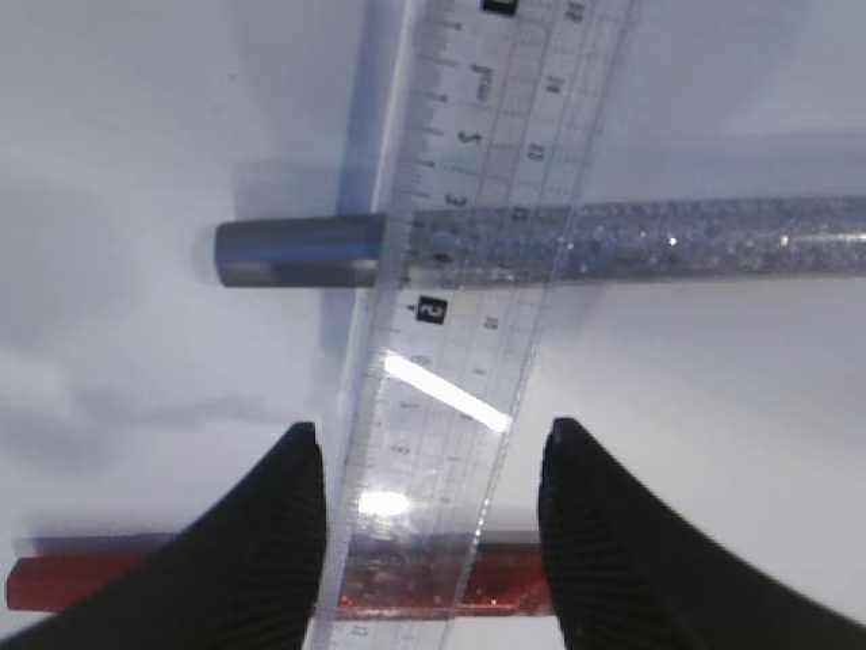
Query: Align with the silver glitter pen at [677, 237]: left or right?
Result: right
Query: Align with the red glue pen at [56, 582]: left or right?
Result: left
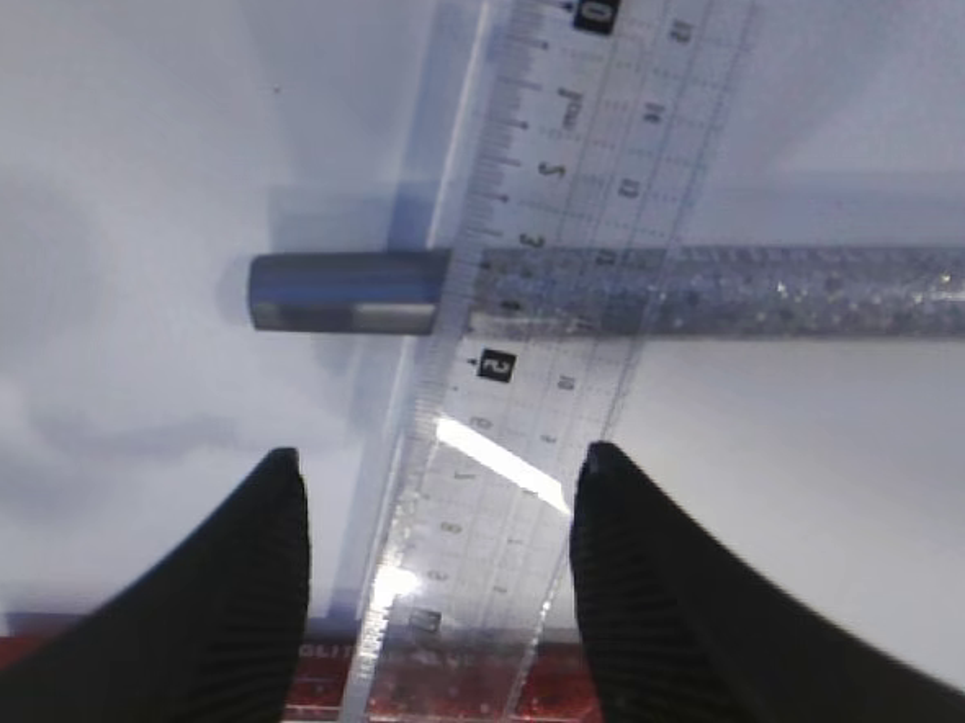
Query: Align with the silver glitter glue pen at [769, 291]: left or right?
Result: right
